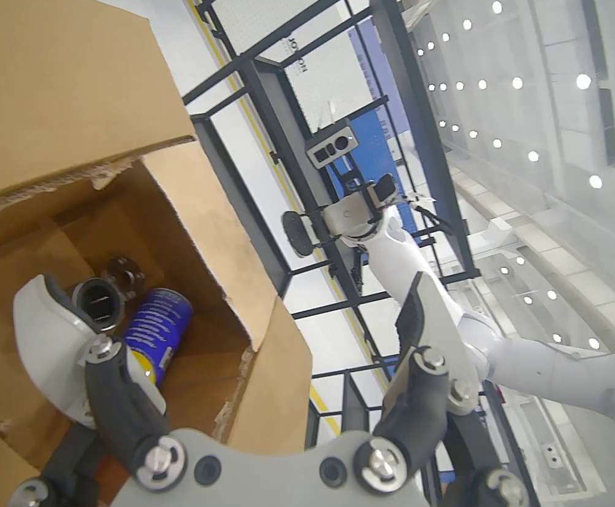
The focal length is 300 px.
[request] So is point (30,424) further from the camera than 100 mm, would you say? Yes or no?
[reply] Yes
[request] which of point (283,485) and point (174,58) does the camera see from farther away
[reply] point (174,58)
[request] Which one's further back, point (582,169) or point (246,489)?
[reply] point (582,169)
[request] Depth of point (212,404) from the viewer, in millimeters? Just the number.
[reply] 262
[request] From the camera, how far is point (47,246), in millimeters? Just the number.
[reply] 279
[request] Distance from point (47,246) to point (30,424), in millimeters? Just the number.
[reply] 175
